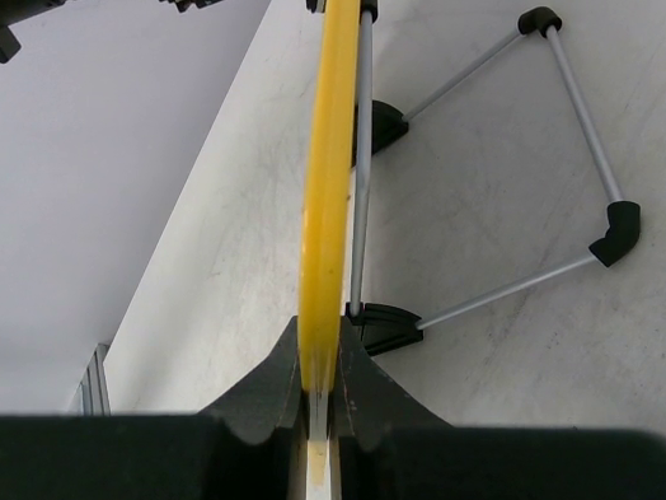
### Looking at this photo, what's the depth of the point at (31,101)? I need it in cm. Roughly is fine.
Roughly 65 centimetres.

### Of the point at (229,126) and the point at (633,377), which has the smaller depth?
The point at (633,377).

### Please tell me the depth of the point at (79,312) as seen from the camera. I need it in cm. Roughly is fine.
Roughly 76 centimetres.

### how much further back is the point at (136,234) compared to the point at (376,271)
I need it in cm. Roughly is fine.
Roughly 46 centimetres.

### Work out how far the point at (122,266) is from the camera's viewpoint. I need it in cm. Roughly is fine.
Roughly 77 centimetres.

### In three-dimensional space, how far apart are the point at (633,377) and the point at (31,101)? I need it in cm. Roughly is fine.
Roughly 74 centimetres.

